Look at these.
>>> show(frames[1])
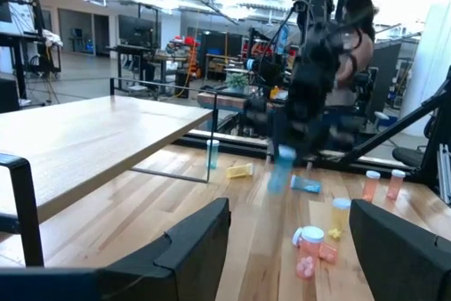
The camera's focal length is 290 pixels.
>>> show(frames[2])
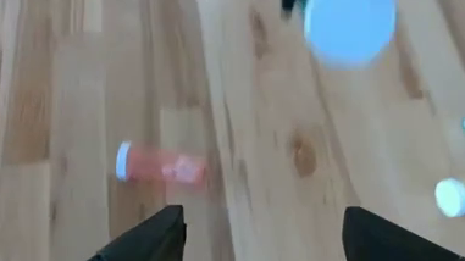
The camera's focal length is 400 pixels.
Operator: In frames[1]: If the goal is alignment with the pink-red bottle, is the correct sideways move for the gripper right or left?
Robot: right
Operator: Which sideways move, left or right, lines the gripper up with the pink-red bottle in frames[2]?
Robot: left
